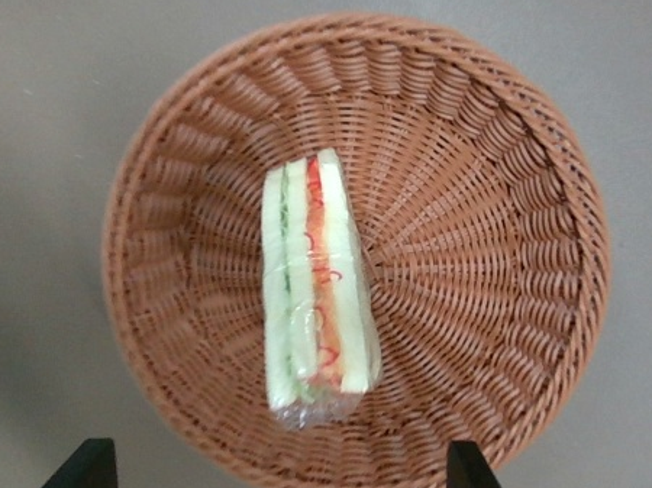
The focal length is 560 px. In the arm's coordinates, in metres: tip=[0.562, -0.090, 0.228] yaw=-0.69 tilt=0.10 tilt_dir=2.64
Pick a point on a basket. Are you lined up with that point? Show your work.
Basket: at (499, 217)
Going straight down, the gripper lands at: (323, 334)
Gap right in the image ≈ 0.101 m
Gap up in the image ≈ 0.047 m
Image right, in the arm's axes = (cos(yaw), sin(yaw)) = (cos(-0.69), sin(-0.69)) = (0.771, -0.637)
Image up, in the arm's axes = (-sin(yaw), cos(yaw)) = (0.637, 0.771)
Move = gap right × image right + gap up × image up = 0.101 × (0.771, -0.637) + 0.047 × (0.637, 0.771) = (0.108, -0.028) m
Target = tip + move = (0.562, -0.090) + (0.108, -0.028) = (0.670, -0.118) m
Length of the move = √(0.108² + (-0.028)²) = 0.112 m
Lined up (within 0.02 m)? 0.112 ≥ 0.02, so no
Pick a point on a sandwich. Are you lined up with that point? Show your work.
Sandwich: at (316, 291)
Going straight down, the gripper lands at: (323, 334)
Gap right in the image ≈ -0.005 m
Gap up in the image ≈ 0.018 m
Image right, in the arm's axes = (cos(yaw), sin(yaw)) = (cos(-0.69), sin(-0.69)) = (0.771, -0.637)
Image up, in the arm's axes = (-sin(yaw), cos(yaw)) = (0.637, 0.771)
Move = gap right × image right + gap up × image up = -0.005 × (0.771, -0.637) + 0.018 × (0.637, 0.771) = (0.008, 0.017) m
Target = tip + move = (0.562, -0.090) + (0.008, 0.017) = (0.570, -0.073) m
Length of the move = √(0.008² + 0.017²) = 0.019 m
Lined up (within 0.02 m)? 0.019 < 0.02, so yes
